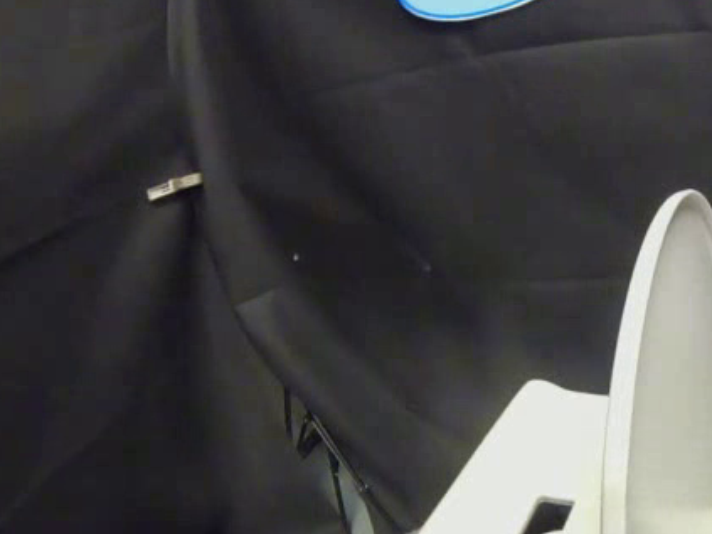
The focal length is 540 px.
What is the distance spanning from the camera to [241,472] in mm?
1331

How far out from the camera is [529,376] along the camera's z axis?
990mm

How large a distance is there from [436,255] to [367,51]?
450 mm

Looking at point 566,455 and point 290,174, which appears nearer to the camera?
point 566,455

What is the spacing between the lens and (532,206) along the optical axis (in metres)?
0.84

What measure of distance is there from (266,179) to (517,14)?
0.65 m

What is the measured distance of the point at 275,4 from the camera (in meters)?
1.00

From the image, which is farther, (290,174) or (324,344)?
(324,344)

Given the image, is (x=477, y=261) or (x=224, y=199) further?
(x=224, y=199)

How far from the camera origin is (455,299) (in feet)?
3.34

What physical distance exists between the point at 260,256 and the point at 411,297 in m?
0.41

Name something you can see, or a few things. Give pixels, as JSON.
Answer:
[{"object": "white toilet lid", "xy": [677, 369]}]

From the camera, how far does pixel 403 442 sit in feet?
4.15

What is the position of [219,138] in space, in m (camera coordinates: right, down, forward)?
(-0.350, -0.323, 1.189)

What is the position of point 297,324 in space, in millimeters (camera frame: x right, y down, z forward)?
(-148, 146, 1302)

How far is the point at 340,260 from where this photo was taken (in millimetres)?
1152

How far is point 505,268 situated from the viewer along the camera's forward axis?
92.0cm

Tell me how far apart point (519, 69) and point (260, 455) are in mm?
1188
